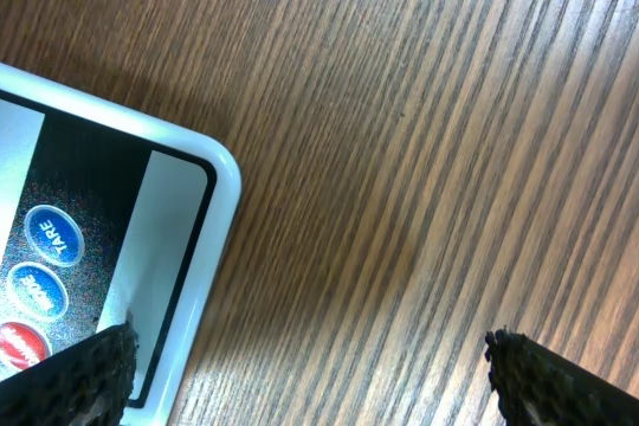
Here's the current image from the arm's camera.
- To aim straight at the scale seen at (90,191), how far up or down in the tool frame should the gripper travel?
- That's 3.7 cm up, gripper frame.
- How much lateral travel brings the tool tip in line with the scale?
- Just about 5.4 cm to the left.
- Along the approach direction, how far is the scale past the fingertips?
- The scale is 1.3 cm ahead.
